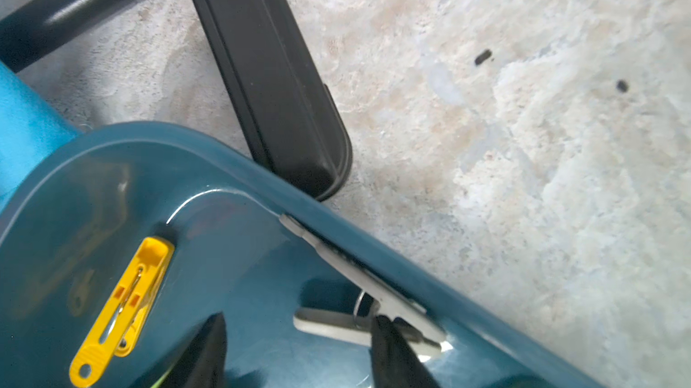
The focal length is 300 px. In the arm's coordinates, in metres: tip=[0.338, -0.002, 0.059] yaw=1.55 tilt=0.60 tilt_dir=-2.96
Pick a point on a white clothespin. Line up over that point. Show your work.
White clothespin: at (334, 327)
Where the gripper would land: (318, 292)
Offset right in the picture ≈ 0.007 m
Offset up in the picture ≈ -0.009 m
Picture right, in the arm's axes = (cos(yaw), sin(yaw)) = (cos(1.55), sin(1.55)) = (0.021, 1.000)
Picture up, in the arm's axes = (-sin(yaw), cos(yaw)) = (-1.000, 0.021)
Move = offset right * picture right + offset up * picture up = 0.007 * (0.021, 1.000) + (-0.009) * (-1.000, 0.021) = (0.009, 0.007) m
New position = tip + move = (0.338, -0.002) + (0.009, 0.007) = (0.347, 0.005) m
Length of the move = sqrt(0.009^2 + 0.007^2) = 0.011 m
Lined up before the move (within 0.02 m)? 0.011 < 0.02, so yes
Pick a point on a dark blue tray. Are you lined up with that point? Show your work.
Dark blue tray: at (217, 152)
Where the gripper would land: (318, 292)
Offset right in the picture ≈ -0.022 m
Offset up in the picture ≈ 0.051 m
Picture right, in the arm's axes = (cos(yaw), sin(yaw)) = (cos(1.55), sin(1.55)) = (0.021, 1.000)
Picture up, in the arm's axes = (-sin(yaw), cos(yaw)) = (-1.000, 0.021)
Move = offset right * picture right + offset up * picture up = -0.022 * (0.021, 1.000) + 0.051 * (-1.000, 0.021) = (-0.051, -0.021) m
New position = tip + move = (0.338, -0.002) + (-0.051, -0.021) = (0.287, -0.023) m
Length of the move = sqrt((-0.051)^2 + (-0.021)^2) = 0.055 m
Lined up (within 0.02 m)? 0.055 >= 0.02, so no
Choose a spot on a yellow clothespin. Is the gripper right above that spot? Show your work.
Yellow clothespin: at (120, 311)
Where the gripper would land: (318, 292)
Offset right in the picture ≈ -0.084 m
Offset up in the picture ≈ -0.007 m
Picture right, in the arm's axes = (cos(yaw), sin(yaw)) = (cos(1.55), sin(1.55)) = (0.021, 1.000)
Picture up, in the arm's axes = (-sin(yaw), cos(yaw)) = (-1.000, 0.021)
Move = offset right * picture right + offset up * picture up = -0.084 * (0.021, 1.000) + (-0.007) * (-1.000, 0.021) = (0.005, -0.084) m
New position = tip + move = (0.338, -0.002) + (0.005, -0.084) = (0.343, -0.086) m
Length of the move = sqrt(0.005^2 + (-0.084)^2) = 0.084 m
Lined up (within 0.02 m)? 0.084 >= 0.02, so no
